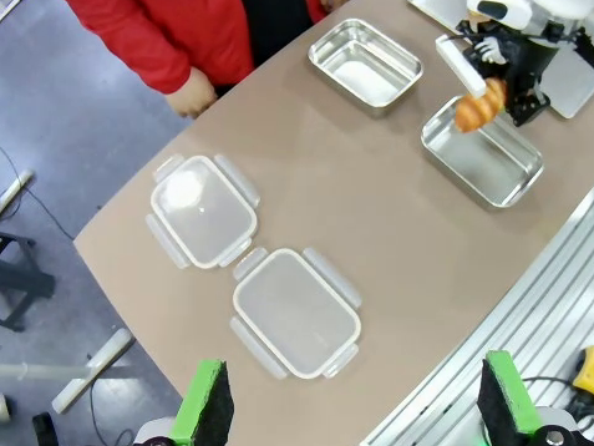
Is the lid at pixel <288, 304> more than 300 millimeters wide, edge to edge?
nope

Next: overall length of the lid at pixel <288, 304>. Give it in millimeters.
I'd put the lid at pixel <288, 304> at 189 millimeters.

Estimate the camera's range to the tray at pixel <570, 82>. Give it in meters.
It's about 0.775 meters away.

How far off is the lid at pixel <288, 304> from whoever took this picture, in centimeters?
68.5 centimeters or so.

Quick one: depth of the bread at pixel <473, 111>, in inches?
Depth: 21.7 inches.

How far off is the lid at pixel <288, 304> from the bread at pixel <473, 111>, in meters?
Around 0.391 meters, point to point.

